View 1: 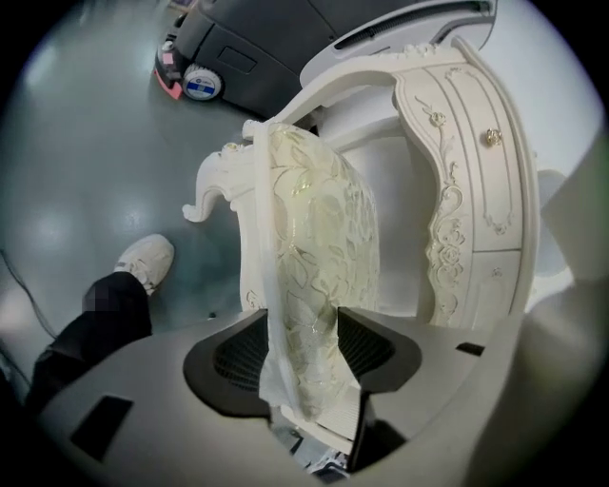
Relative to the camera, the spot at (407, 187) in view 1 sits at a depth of 0.508m.
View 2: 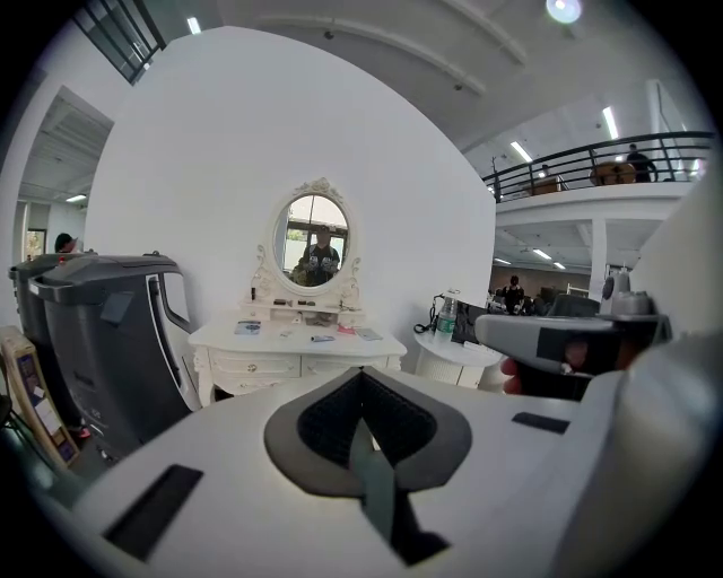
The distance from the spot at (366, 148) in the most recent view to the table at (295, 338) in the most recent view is 1.261m.
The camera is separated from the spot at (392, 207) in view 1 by 0.578m.
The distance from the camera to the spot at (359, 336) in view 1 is 0.070m.
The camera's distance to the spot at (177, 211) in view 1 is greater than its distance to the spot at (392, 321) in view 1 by 0.270m.
